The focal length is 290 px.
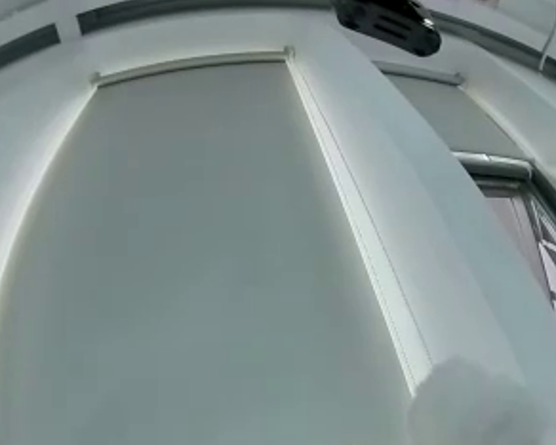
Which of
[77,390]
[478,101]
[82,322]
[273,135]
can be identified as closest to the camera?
[77,390]

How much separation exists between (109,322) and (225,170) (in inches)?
15.63

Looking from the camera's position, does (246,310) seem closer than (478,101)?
Yes

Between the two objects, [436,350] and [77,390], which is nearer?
[436,350]

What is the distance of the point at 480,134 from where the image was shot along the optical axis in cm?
92.9

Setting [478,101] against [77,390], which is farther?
[478,101]

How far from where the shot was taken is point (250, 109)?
0.887m

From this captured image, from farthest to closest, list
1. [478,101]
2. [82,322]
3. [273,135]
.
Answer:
[478,101] > [273,135] > [82,322]

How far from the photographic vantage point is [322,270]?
19.22 inches

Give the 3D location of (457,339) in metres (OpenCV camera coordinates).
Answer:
(0.205, 0.125, 0.266)

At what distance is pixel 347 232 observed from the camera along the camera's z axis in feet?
1.799

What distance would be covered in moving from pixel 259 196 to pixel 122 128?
523 millimetres

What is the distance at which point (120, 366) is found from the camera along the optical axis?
1.261 ft

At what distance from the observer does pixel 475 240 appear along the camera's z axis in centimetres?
29.3

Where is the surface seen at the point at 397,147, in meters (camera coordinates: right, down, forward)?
(0.174, -0.122, 0.427)

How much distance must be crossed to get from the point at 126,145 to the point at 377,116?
63.1 cm

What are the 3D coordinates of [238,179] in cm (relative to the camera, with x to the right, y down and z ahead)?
(-8.5, -9.4, 66.0)

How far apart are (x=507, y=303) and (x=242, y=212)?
47.9 cm

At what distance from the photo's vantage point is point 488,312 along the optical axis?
0.232m

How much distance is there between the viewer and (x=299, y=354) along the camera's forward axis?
15.13 inches

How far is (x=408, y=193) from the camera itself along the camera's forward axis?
1.284ft

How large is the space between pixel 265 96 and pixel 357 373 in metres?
0.866

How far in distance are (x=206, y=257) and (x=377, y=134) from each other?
36.0 cm
